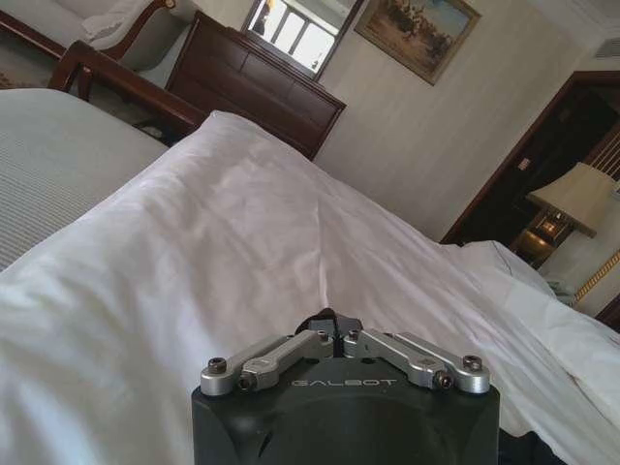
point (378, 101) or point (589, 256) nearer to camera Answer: point (589, 256)
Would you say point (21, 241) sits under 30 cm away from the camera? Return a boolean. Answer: false
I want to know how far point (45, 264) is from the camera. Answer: 32.7 cm
